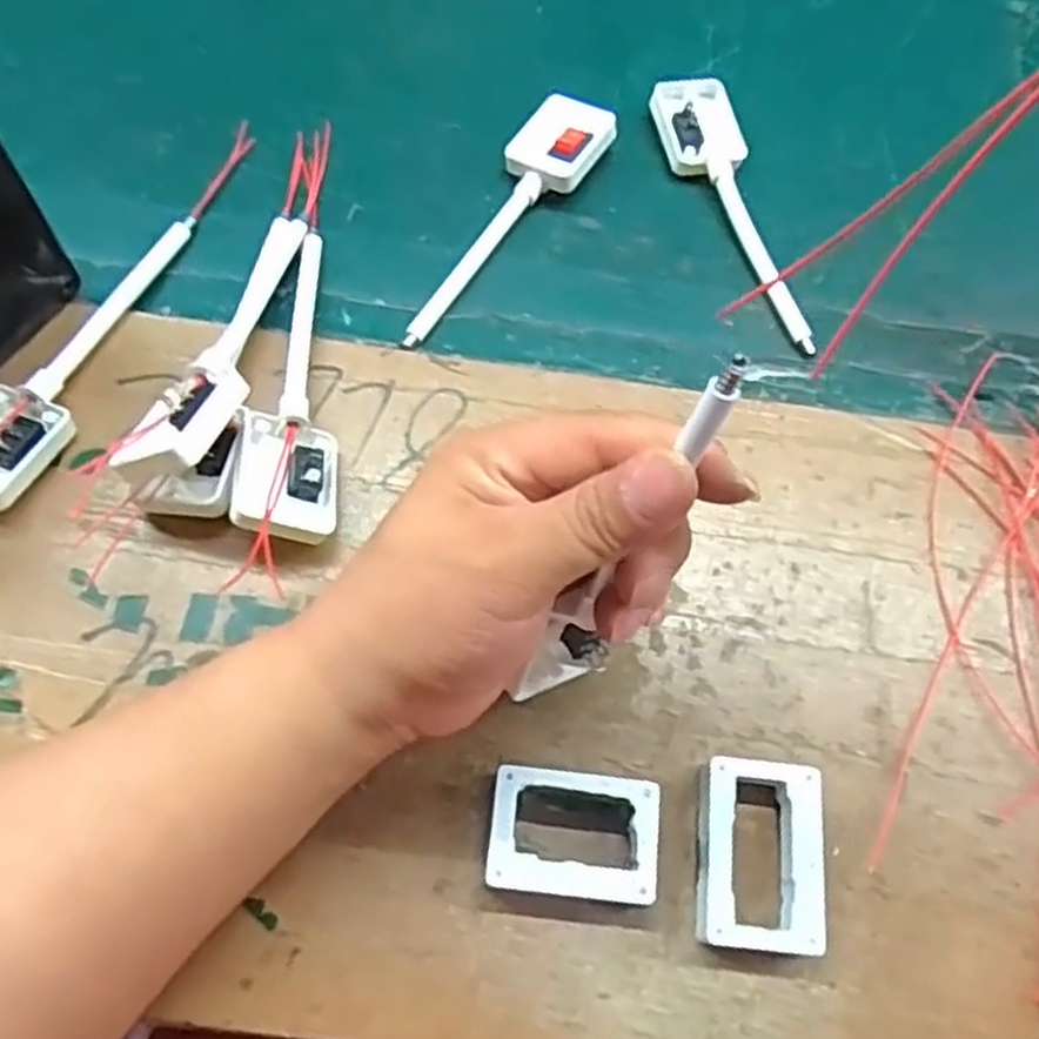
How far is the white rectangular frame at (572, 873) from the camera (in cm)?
31.0
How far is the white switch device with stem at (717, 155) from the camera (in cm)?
42.6
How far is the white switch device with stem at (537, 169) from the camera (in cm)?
41.7
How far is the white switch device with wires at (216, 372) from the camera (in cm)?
38.5
